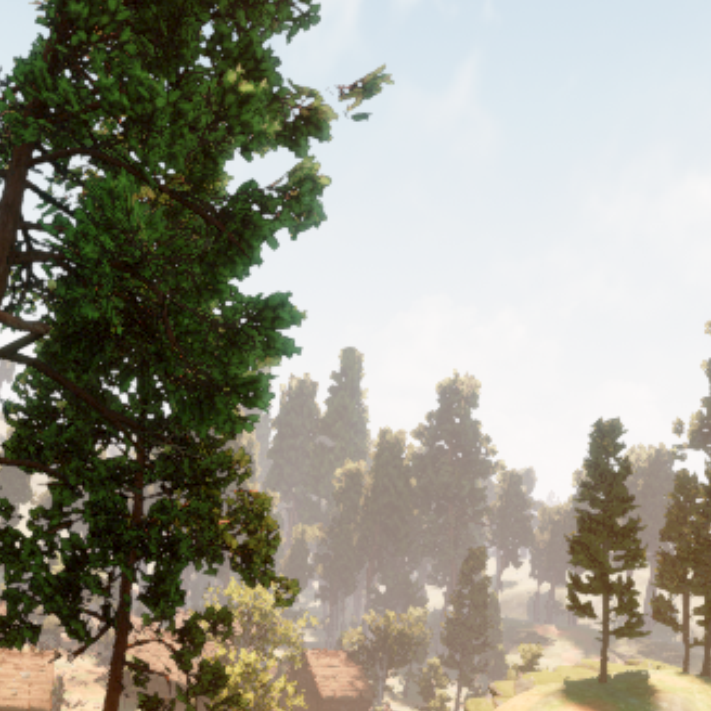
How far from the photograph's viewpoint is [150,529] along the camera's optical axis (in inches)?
853

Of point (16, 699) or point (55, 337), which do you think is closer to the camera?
point (55, 337)

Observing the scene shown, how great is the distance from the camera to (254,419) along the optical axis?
1553 centimetres

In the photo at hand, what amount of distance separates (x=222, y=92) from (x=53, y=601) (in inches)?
560

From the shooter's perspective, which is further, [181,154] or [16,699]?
[16,699]

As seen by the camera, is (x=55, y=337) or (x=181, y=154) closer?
(x=181, y=154)

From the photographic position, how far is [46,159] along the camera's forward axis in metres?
16.6

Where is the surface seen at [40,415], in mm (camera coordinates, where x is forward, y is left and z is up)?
(21780, 10620, -2014)

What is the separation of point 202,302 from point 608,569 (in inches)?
1380

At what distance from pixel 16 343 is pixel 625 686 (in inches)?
1672

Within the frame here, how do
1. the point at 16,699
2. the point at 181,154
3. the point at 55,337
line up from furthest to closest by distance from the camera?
the point at 16,699, the point at 55,337, the point at 181,154

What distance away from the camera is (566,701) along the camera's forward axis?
40501mm

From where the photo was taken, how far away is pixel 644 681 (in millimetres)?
43835

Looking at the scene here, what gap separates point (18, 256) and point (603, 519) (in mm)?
38393

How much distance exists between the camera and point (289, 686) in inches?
1933

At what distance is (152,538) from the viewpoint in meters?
20.3

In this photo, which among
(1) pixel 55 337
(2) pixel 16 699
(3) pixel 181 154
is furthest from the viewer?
(2) pixel 16 699

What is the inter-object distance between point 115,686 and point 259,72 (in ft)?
65.6

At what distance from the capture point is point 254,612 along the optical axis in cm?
7389

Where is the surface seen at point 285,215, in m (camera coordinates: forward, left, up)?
(14.39, 1.55, 2.71)

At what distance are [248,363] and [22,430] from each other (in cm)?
893

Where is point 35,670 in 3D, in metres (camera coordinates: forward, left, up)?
(60.95, 31.57, -31.14)

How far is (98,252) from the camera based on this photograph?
1214 cm
